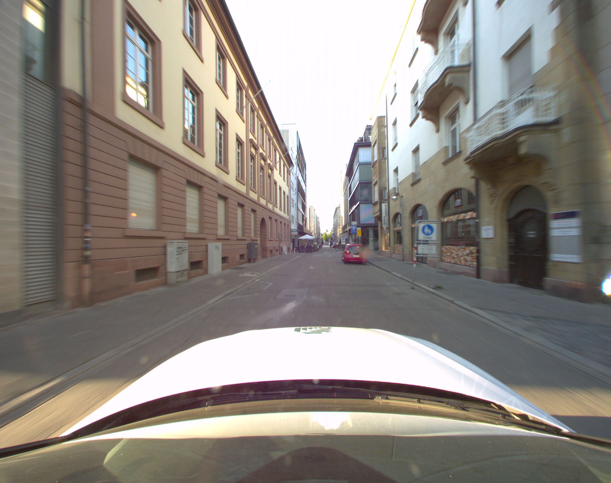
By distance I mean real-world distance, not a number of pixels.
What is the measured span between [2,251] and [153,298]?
114 inches

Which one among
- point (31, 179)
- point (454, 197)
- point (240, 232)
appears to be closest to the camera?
point (31, 179)

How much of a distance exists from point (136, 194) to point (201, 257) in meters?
3.85

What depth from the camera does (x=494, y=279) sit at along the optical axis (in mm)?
7726

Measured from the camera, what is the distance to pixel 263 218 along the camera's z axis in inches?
818

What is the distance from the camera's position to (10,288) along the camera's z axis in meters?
4.06

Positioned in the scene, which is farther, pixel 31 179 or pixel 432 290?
pixel 432 290

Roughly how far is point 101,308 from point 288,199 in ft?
100

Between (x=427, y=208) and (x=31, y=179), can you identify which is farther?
(x=427, y=208)

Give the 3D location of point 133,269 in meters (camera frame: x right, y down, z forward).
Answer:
(-5.09, 0.84, 6.60)

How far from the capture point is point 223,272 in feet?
38.6

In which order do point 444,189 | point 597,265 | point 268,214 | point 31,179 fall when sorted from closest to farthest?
point 31,179
point 597,265
point 444,189
point 268,214

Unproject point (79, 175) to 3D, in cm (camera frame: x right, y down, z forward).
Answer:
(-527, -146, 523)

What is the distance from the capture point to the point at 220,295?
703cm

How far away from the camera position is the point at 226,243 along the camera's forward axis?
12.9 m

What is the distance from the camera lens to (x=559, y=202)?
557 centimetres

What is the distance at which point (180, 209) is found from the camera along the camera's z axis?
8.92 metres

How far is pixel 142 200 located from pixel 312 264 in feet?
35.6

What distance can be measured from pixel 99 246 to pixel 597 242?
11.6m

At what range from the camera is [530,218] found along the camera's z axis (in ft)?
22.1

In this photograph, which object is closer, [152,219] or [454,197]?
[152,219]

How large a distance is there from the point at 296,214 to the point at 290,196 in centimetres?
775

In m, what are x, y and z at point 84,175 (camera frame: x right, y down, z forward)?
(-5.10, -1.43, 5.16)
